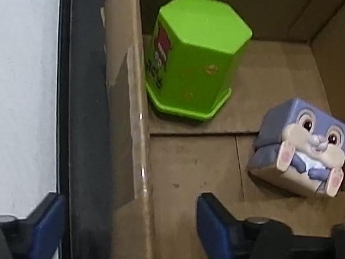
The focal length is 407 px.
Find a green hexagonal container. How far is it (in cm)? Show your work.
Pixel: (194, 58)
Edges: (152, 42), (233, 72)
Size in the image = sqrt((233 - 152)^2 + (72 - 42)^2) = 86 px
Physical size: about 4.8 cm
Depth = focal length * physical size / size in the image = 407 * 4.8 / 86 = 22.7 cm
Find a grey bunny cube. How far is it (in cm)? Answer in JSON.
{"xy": [303, 148], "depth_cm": 20.9}
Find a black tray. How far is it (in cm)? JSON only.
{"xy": [82, 47], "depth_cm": 27.4}
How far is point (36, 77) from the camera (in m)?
0.267
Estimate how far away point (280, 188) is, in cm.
23.9
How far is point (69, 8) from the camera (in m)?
0.276
